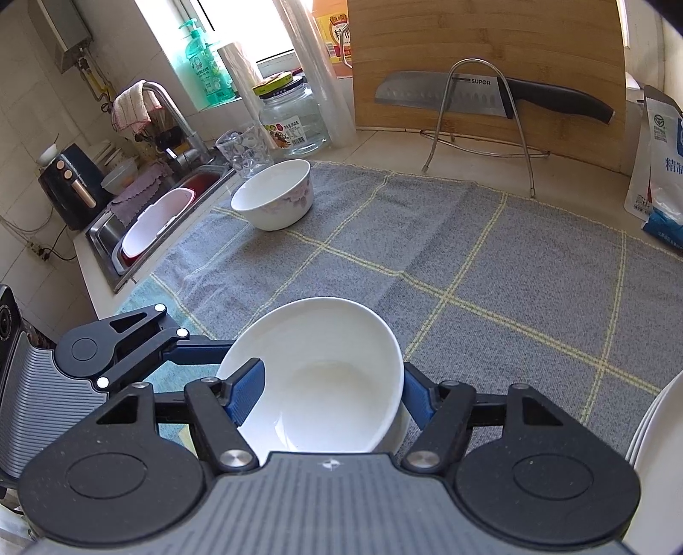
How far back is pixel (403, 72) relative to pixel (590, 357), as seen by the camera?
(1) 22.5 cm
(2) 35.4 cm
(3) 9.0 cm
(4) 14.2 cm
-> (4) 14.2 cm
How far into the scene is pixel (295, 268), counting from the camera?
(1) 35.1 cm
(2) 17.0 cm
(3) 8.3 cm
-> (1) 35.1 cm
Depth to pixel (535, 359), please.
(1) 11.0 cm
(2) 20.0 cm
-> (2) 20.0 cm
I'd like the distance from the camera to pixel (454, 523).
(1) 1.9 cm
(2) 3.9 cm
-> (2) 3.9 cm
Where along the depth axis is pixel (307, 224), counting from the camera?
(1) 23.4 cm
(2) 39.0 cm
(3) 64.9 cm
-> (2) 39.0 cm
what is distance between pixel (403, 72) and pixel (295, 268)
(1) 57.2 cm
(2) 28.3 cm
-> (2) 28.3 cm
